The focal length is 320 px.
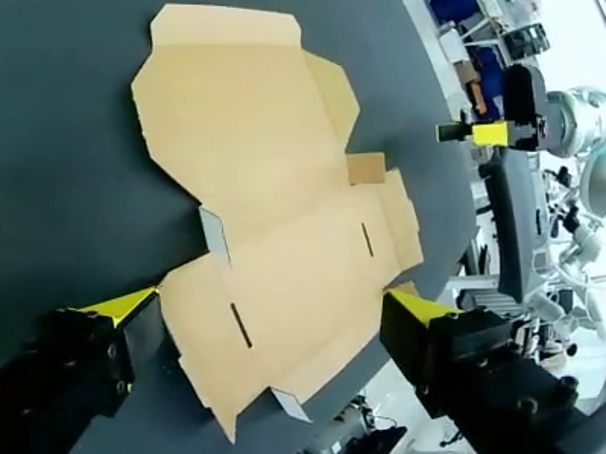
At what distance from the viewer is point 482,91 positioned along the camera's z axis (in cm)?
350.1

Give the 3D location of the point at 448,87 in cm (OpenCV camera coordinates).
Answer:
(163.3, -145.3, 300.7)

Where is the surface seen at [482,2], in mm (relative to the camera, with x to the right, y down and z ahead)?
(2406, -2708, 2867)

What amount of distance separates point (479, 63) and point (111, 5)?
4.436 metres

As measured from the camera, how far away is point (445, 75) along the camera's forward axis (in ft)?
9.902

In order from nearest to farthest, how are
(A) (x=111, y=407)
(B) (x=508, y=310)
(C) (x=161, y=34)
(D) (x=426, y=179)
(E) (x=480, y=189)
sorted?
(A) (x=111, y=407) → (C) (x=161, y=34) → (D) (x=426, y=179) → (E) (x=480, y=189) → (B) (x=508, y=310)

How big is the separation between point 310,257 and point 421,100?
1.393 ft

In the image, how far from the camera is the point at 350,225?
36.2 centimetres

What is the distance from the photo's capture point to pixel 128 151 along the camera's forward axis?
0.204 meters

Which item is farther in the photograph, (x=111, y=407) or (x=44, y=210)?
(x=44, y=210)

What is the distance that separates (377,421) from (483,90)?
3923 mm

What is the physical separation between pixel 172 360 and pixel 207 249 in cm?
9.3

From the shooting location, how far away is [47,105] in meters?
0.159

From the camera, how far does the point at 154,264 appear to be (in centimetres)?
21.3

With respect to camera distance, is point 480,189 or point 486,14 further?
point 486,14

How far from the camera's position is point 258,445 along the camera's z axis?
258 mm

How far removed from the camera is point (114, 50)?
0.633 ft

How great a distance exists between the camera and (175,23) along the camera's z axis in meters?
0.218

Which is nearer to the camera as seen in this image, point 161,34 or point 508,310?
point 161,34

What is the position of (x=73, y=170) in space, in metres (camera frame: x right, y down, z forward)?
(-0.155, -0.033, 0.175)

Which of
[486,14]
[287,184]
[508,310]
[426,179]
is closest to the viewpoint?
[287,184]

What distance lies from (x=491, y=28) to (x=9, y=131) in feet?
14.949

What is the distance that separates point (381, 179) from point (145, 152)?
9.66 inches
